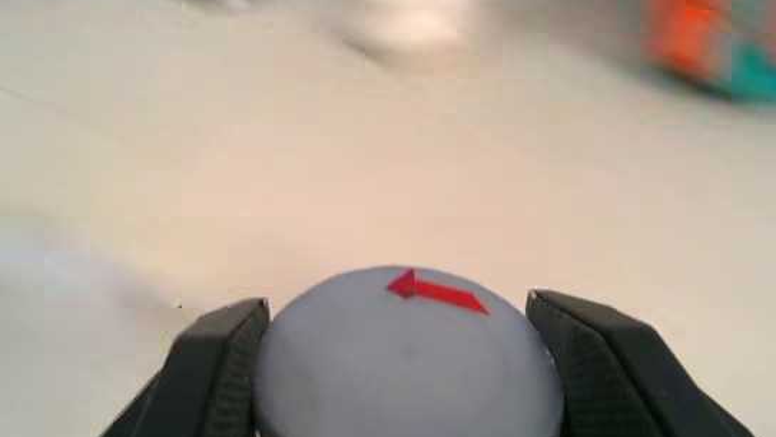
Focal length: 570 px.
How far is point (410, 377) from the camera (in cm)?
7.9
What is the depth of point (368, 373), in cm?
7.9
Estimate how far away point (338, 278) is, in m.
0.10
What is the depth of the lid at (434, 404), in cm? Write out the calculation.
Physical span ~ 4.4 cm
Edge pixels: (255, 386), (560, 418)
Span in the image = sqrt((560 - 255)**2 + (418 - 386)**2) = 307 px
Depth = focal length * physical span / span in the image = 570 * 4.4 / 307 = 8.2 cm
